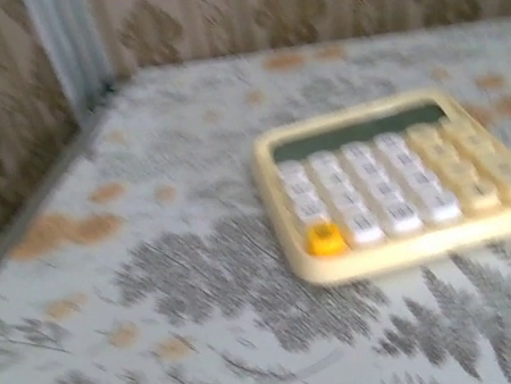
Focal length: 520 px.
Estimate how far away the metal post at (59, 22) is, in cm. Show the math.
True size ≈ 5.8 cm
Edges: (38, 31), (91, 10)
Apparent size = √((91 - 38)² + (31 - 10)²) = 57 px
Depth = focal length × true size / apparent size = 520 × 5.8 / 57 = 52.9 cm
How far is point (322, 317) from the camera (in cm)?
23.4
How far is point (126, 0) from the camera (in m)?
0.500
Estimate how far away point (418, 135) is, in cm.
27.9
